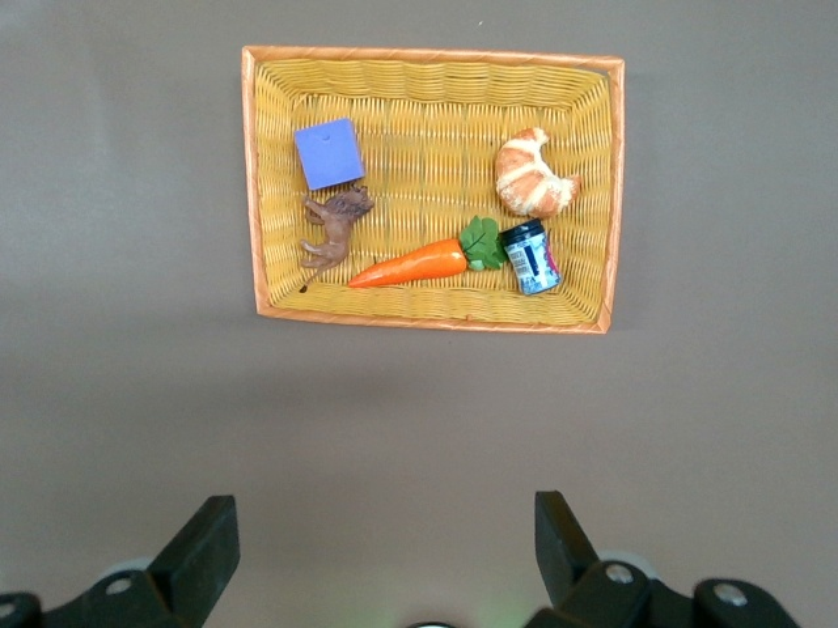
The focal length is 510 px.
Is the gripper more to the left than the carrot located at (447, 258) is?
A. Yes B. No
A

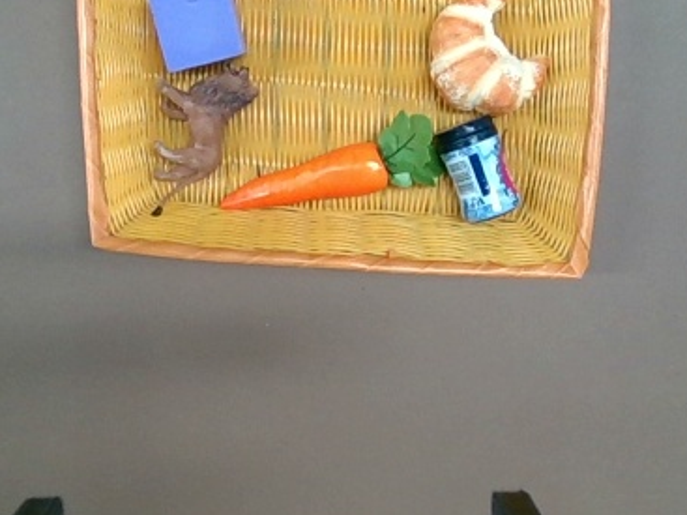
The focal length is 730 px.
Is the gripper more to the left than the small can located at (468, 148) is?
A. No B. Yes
B

